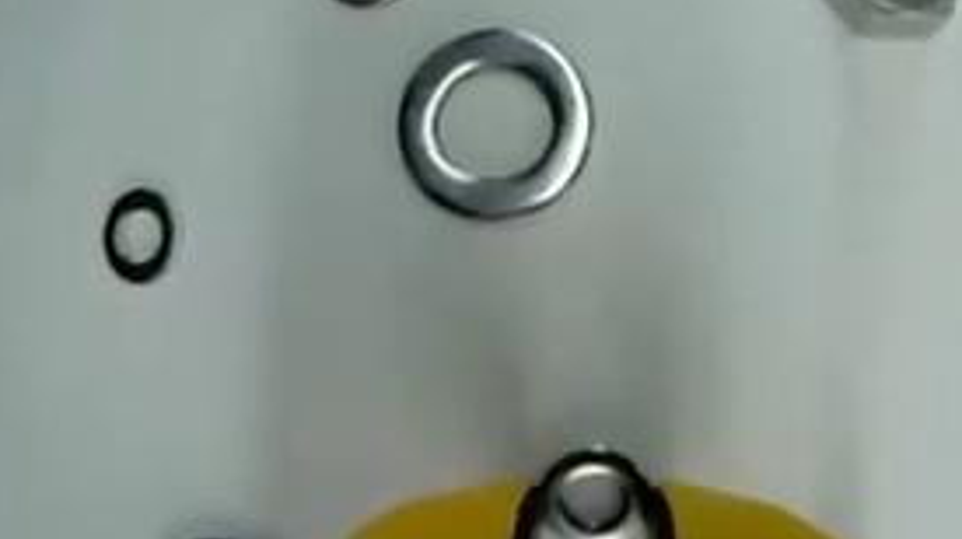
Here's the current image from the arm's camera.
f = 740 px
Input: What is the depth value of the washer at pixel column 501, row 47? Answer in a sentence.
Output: The washer at pixel column 501, row 47 has a depth from the camera of 13.9 cm.
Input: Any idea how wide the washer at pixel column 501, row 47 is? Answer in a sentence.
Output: For the washer at pixel column 501, row 47, the width is 3.6 cm.
